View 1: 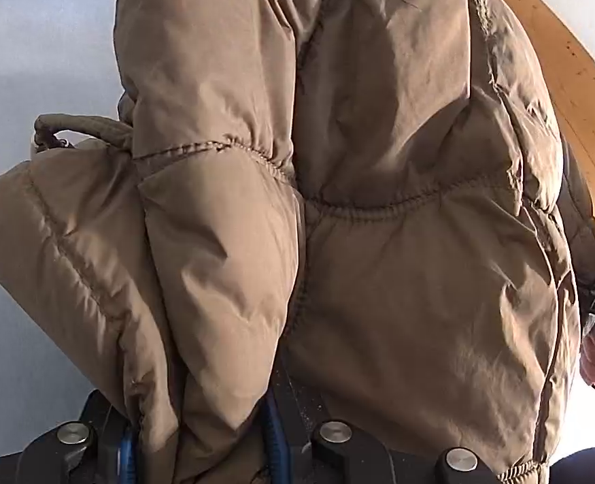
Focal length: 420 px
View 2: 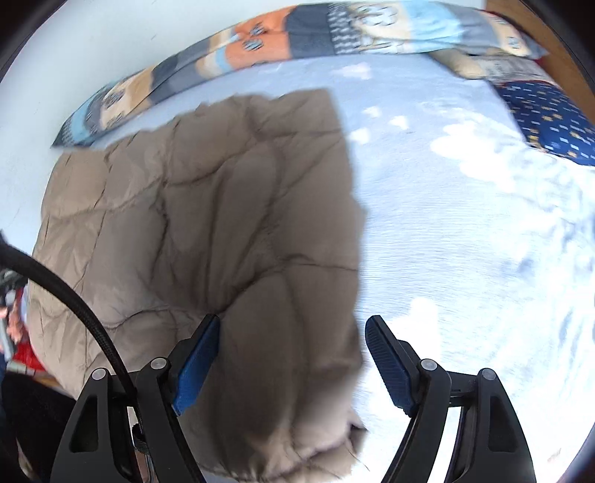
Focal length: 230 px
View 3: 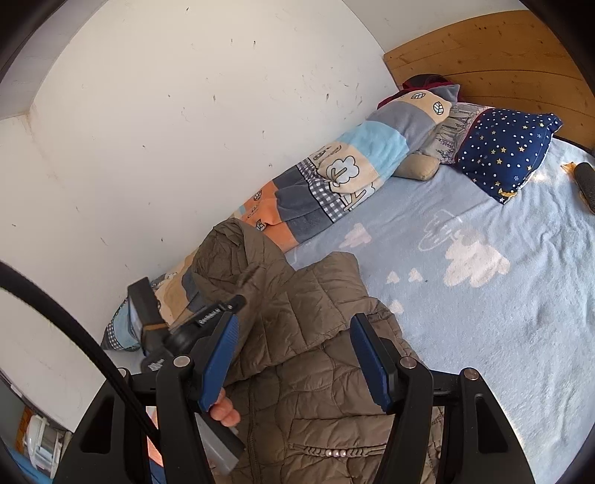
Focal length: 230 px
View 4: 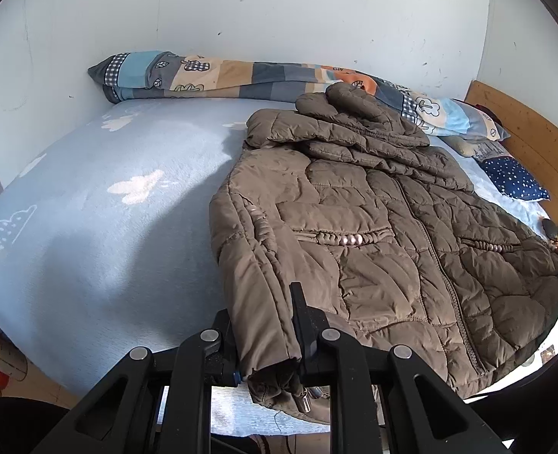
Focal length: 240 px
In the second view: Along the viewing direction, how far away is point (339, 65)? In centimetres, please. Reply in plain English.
From the look of it, point (339, 65) is 37.4 cm from the camera.
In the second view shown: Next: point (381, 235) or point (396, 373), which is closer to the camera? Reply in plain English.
The nearer to the camera, of point (381, 235) and point (396, 373), is point (396, 373).
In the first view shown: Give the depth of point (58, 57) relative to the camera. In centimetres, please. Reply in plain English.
Point (58, 57) sits 34.3 cm from the camera.
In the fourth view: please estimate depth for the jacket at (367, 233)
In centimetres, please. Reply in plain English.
Relative to the camera, the jacket at (367, 233) sits at a depth of 23.9 cm.
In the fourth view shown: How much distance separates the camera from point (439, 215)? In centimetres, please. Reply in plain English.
The distance from the camera to point (439, 215) is 29.8 cm.
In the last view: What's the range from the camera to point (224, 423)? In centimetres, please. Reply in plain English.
The depth of point (224, 423) is 14.4 cm.
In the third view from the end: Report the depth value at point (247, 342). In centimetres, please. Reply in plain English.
The estimated depth of point (247, 342) from the camera is 10.5 cm.
